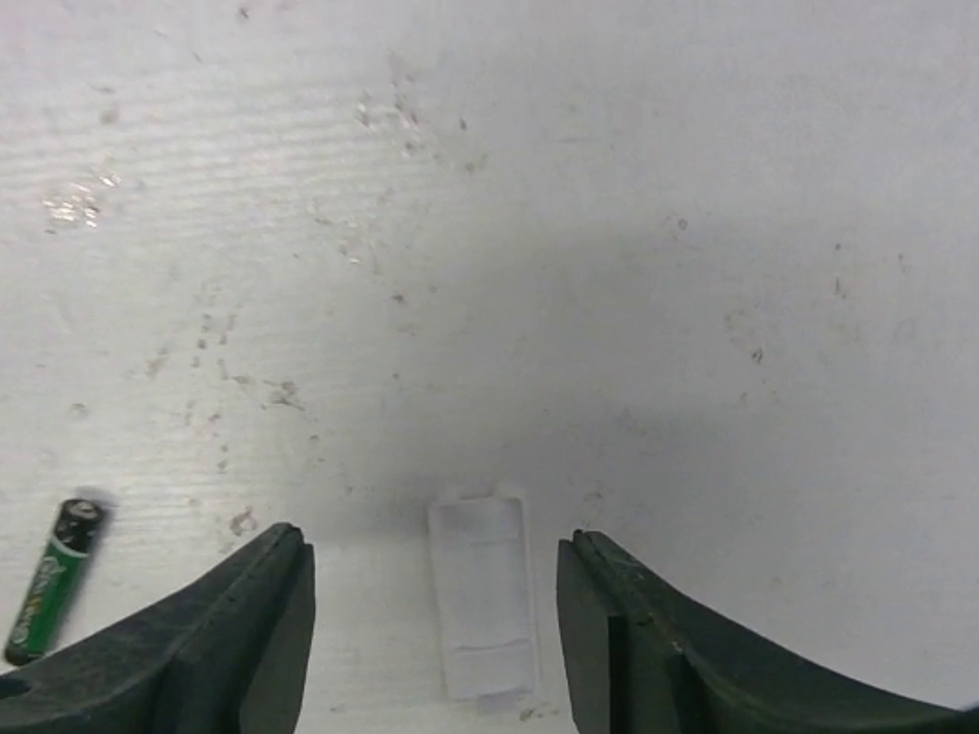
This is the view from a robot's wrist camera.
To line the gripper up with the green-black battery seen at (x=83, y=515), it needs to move 8.1 centimeters to the left.
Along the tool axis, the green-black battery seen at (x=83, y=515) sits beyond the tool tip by 2.3 centimeters.
